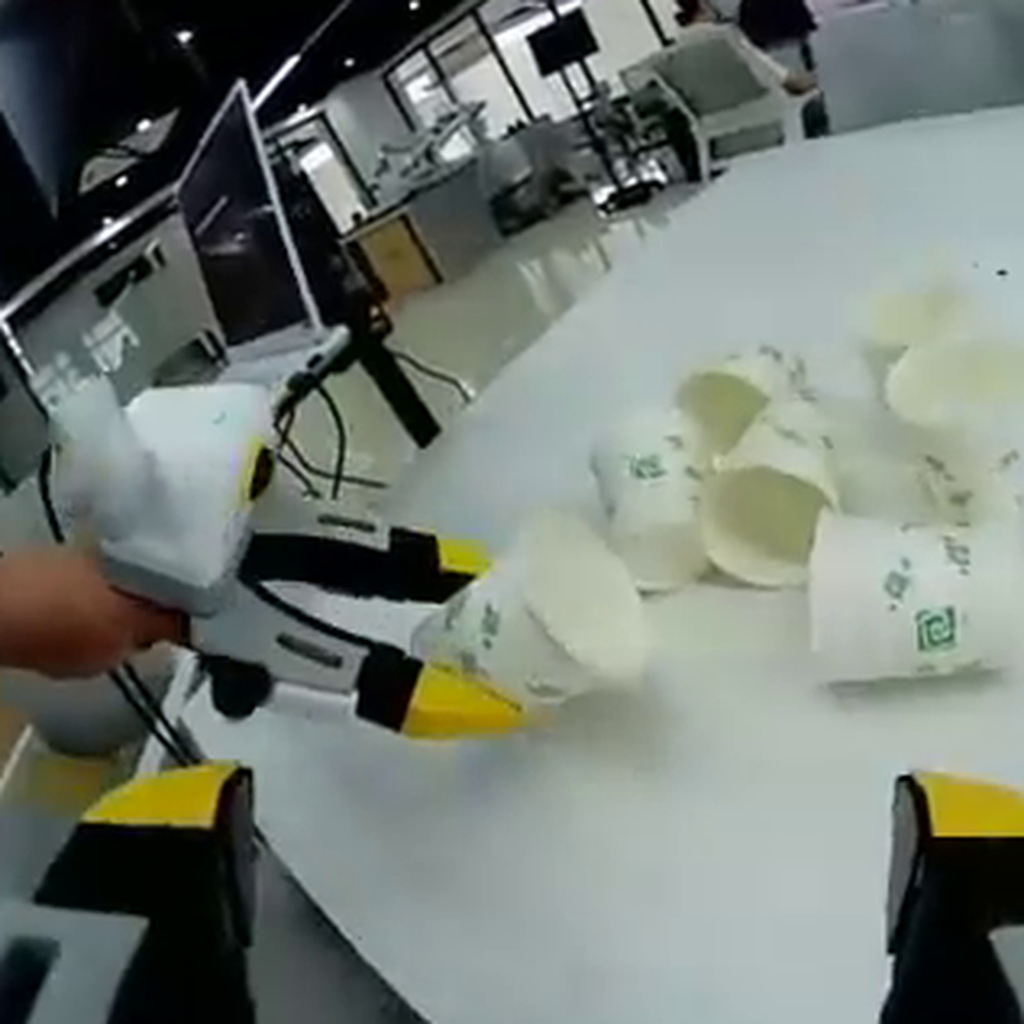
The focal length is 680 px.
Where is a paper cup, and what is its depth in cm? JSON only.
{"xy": [654, 453], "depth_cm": 36.2}
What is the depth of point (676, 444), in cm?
36.8
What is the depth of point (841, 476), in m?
0.368
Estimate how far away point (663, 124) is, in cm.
393.7
